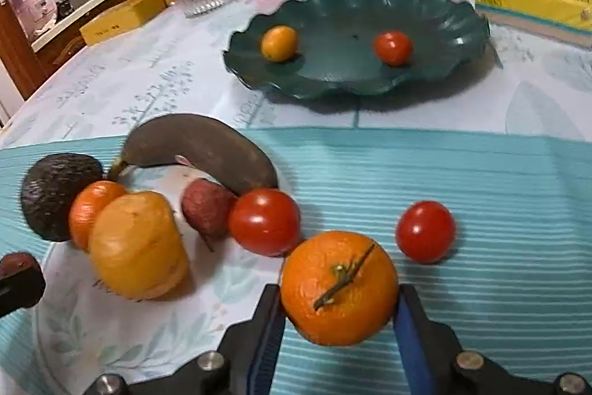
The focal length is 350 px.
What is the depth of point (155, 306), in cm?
16.5
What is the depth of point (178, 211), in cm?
20.7
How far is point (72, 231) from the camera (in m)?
0.17
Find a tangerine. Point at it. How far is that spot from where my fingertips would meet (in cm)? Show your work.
Where the fingertips would meet: at (341, 298), depth ≈ 12.9 cm
Tangerine: at (338, 287), depth ≈ 10.0 cm
Ahead = object depth − fingertip depth = 10.0 − 12.9 = -2.9 cm
Right of the fingertips ≈ -0.1 cm
Down from the fingertips ≈ -1.2 cm
Distance = √(ahead² + right² + down²) = √((-2.9)² + (-0.1)² + (-1.2)²) = 3.1 cm
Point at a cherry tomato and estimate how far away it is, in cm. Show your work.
Pixel: (425, 232)
Opposite edges: (412, 259), (439, 203)
Span in the image = √((439 − 412)² + (259 − 203)²) = 62 px
Real span ≈ 2.7 cm
Depth = focal length × real span / span in the image = 350 × 2.7 / 62 = 15.2 cm
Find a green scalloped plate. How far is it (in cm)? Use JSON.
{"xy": [338, 26], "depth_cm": 33.6}
